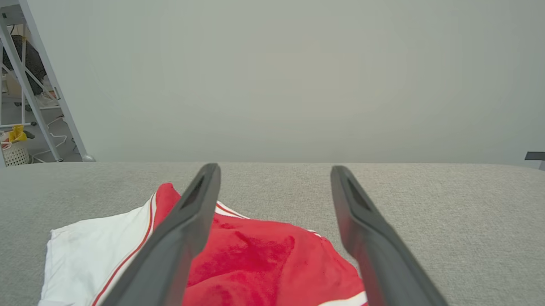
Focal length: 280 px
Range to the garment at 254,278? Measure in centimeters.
23.3
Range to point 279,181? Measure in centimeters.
41.4
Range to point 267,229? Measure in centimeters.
25.6
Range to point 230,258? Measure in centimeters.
24.1
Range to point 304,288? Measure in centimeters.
20.8
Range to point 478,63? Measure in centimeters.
52.2
